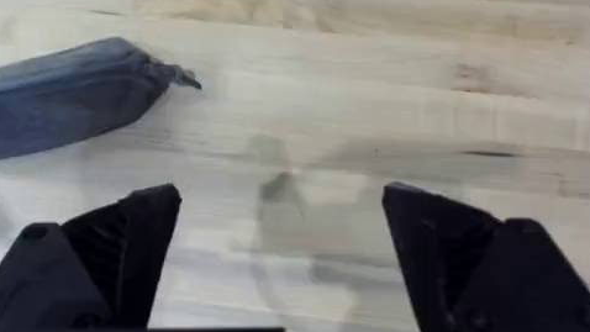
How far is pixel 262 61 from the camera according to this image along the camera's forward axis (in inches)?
17.59

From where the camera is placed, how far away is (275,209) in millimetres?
445

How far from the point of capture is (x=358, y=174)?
0.443 m

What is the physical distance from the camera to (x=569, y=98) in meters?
0.438

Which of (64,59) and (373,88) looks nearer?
(64,59)

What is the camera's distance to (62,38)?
0.454m

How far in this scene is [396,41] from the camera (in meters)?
0.443

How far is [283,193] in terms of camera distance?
0.445 meters

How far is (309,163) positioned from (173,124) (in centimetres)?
14.2

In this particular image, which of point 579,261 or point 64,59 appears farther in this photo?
point 579,261

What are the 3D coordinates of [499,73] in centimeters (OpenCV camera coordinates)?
(19.5, -8.9, 44.0)

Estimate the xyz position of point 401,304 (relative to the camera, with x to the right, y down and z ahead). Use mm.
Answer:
(103, 134, 441)

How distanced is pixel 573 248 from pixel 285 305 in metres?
0.278

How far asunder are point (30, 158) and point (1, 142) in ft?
0.160

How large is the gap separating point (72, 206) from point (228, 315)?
19.4 centimetres

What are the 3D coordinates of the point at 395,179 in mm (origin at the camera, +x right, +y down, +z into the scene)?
(97, 13, 441)

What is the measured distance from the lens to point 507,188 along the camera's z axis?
1.440 ft

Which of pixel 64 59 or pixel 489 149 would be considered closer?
pixel 64 59

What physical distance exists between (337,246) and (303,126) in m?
0.122

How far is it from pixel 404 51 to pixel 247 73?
0.507 ft

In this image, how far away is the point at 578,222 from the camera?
43.7 cm
